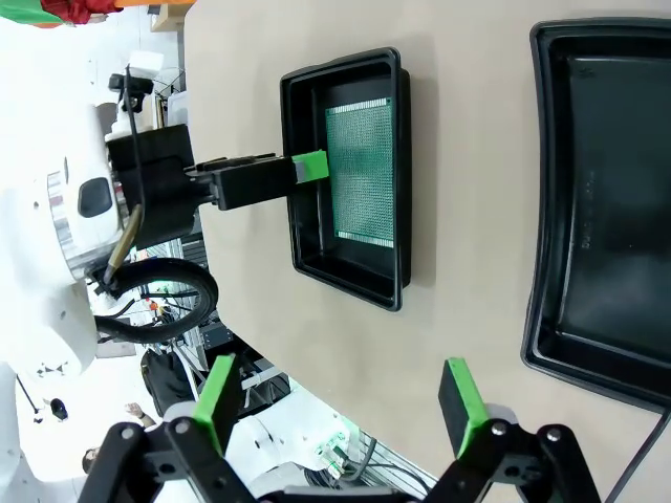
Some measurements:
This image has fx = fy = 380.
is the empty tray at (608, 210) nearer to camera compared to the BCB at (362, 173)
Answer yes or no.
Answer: yes
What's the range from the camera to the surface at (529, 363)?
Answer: 7.5 in
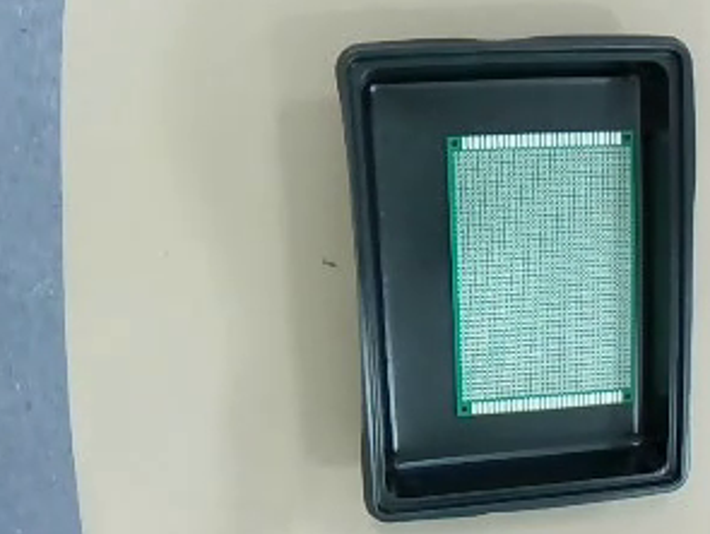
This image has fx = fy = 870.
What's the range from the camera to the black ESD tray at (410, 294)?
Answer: 14.1 in
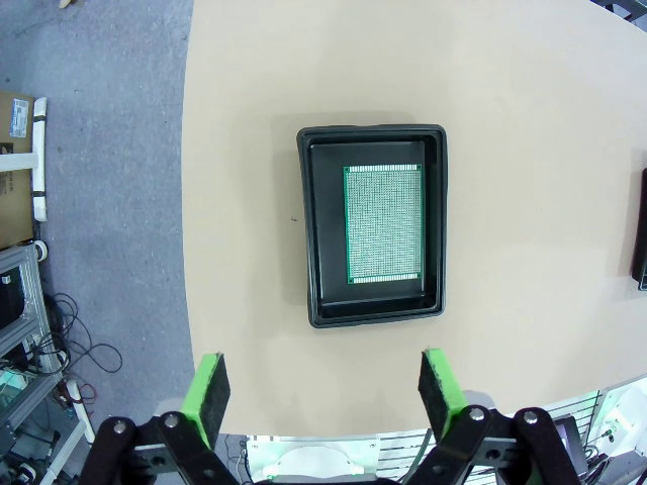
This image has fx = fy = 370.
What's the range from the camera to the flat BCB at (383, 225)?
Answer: 14.2 in
